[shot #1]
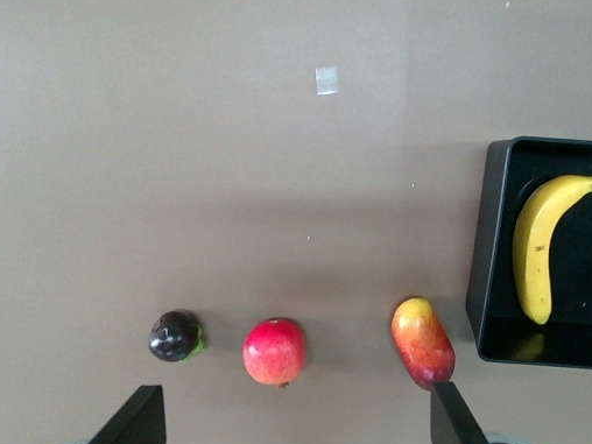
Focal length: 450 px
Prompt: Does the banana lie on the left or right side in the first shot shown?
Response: right

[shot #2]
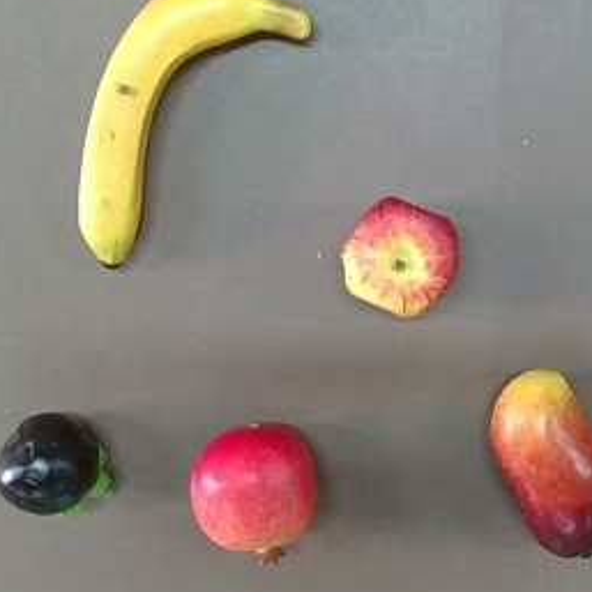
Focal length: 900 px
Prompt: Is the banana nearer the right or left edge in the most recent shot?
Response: left

